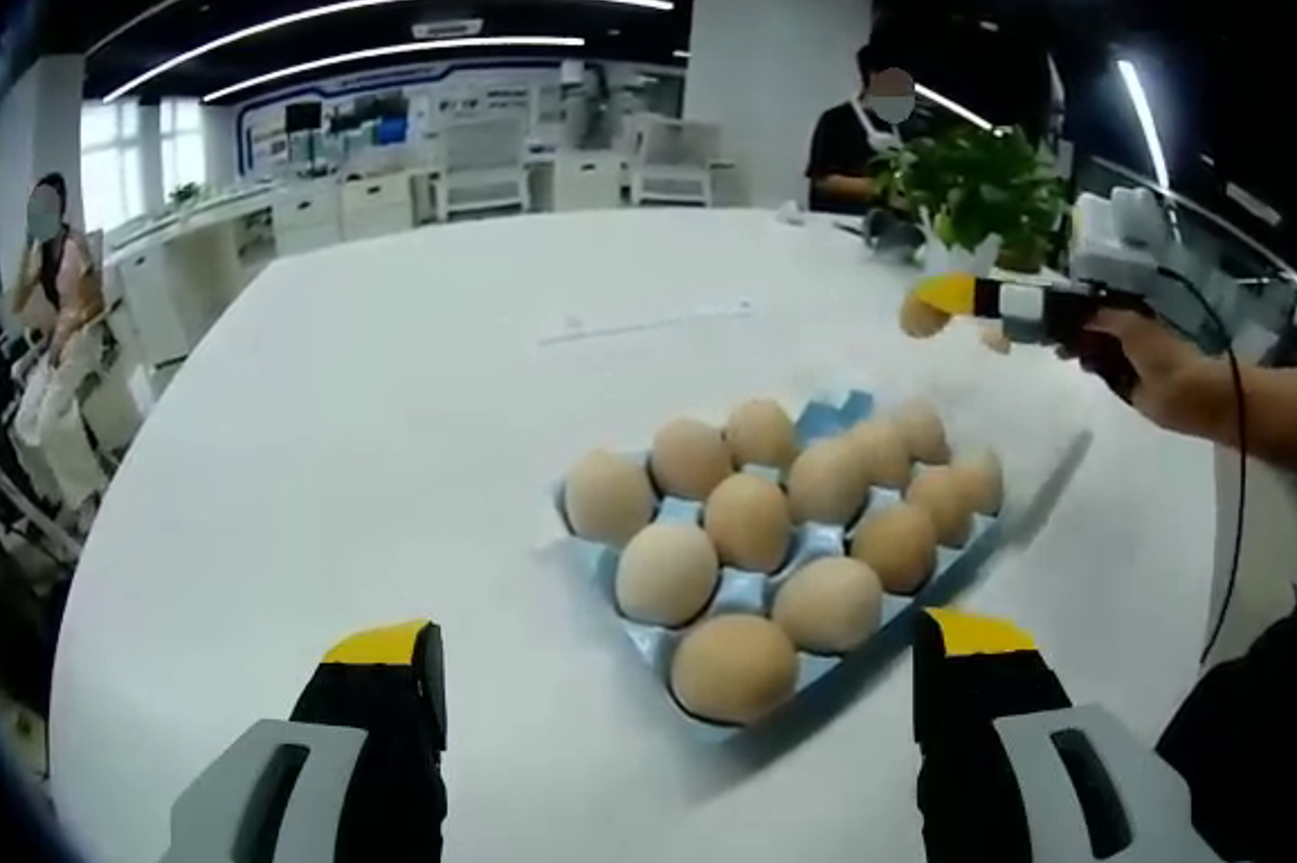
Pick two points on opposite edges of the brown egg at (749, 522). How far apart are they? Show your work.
Real span ≈ 3.8 cm
Opposite edges: (704, 522), (790, 522)
Span in pixels = 790 - 704 = 86 px
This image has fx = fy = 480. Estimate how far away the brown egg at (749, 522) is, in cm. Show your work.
Distance = focal length × real span / span in pixels = 480 × 3.8 / 86 = 21.2 cm
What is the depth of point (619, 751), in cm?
14.8
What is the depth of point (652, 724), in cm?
15.9
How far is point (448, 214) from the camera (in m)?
2.088
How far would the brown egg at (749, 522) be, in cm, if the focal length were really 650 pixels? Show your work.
Distance = focal length × real span / span in pixels = 650 × 3.8 / 86 = 28.7 cm
